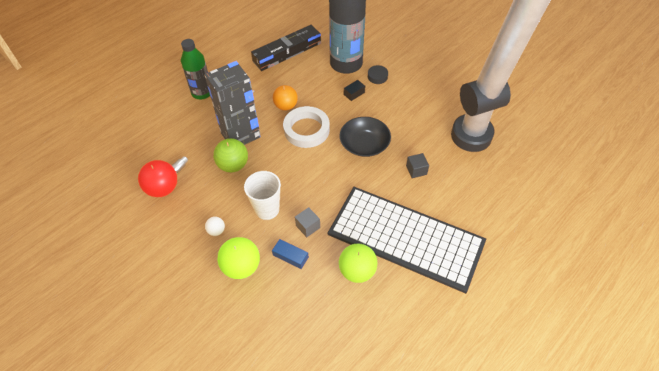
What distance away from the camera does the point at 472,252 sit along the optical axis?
105.5cm

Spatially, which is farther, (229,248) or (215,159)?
(215,159)

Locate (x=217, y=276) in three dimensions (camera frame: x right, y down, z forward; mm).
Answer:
(-224, 182, 1048)

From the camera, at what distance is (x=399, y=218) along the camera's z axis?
110.4 cm

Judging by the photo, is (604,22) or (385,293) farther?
(604,22)

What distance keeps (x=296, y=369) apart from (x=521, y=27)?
723 millimetres

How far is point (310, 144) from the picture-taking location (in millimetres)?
1224

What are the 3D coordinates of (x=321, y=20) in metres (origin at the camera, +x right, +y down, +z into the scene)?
(-0.024, -0.469, 1.495)

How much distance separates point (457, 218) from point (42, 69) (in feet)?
3.733

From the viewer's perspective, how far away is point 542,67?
137.7 cm

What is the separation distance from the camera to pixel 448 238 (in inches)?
42.20

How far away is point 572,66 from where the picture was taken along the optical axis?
1.377m

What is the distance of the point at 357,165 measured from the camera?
1200 mm

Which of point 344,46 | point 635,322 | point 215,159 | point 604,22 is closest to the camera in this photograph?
point 635,322

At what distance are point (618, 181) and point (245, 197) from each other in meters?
0.831

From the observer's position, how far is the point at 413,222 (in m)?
1.094

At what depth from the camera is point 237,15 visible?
4.961 feet

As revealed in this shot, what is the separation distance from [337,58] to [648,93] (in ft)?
2.588

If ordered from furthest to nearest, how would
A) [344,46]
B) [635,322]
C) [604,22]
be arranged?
[604,22] > [344,46] > [635,322]

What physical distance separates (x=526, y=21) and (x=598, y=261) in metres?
0.505

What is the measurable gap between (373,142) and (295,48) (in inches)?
14.34

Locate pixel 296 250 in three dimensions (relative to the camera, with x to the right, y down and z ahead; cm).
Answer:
(-6.7, 13.1, 105.2)

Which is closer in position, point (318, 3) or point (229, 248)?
point (229, 248)
